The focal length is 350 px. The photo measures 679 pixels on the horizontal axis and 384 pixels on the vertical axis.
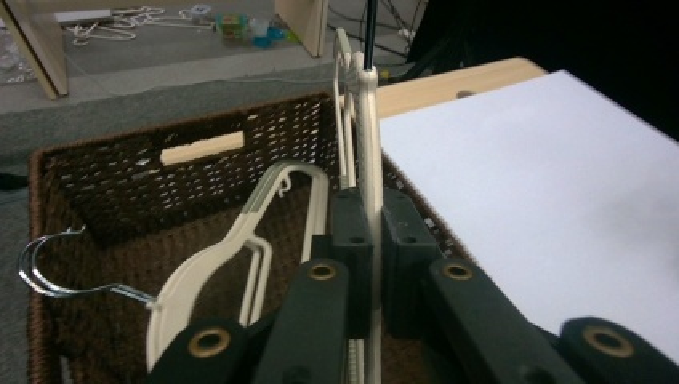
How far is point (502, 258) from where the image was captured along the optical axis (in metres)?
0.401

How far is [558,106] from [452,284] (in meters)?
0.700

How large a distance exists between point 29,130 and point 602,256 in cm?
180.8

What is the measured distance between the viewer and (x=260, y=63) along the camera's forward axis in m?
1.843

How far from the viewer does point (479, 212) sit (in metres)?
0.442

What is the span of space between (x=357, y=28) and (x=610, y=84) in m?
1.500

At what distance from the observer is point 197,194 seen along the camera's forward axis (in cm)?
37.0

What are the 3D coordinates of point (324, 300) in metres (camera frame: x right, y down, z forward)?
(-0.003, 0.020, 0.064)

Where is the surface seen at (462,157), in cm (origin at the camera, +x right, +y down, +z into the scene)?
(17.8, -5.1, 50.6)

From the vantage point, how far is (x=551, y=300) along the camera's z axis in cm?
37.3

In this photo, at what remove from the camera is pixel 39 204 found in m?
0.236

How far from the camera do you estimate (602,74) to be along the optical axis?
105.1 centimetres

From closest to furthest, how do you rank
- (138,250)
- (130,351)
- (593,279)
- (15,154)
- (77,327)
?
(77,327) < (130,351) < (138,250) < (593,279) < (15,154)

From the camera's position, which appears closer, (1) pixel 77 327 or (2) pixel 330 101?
(1) pixel 77 327

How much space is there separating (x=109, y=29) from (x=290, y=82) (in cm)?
106.0

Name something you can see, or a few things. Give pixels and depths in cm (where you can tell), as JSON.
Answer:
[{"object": "hanger", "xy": [367, 136]}, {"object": "basket", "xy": [103, 168], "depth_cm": 29.8}, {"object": "metal hook", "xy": [39, 274], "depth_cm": 20.3}]

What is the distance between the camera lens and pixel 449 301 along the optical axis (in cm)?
6.3

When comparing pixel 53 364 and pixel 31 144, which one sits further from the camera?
pixel 31 144
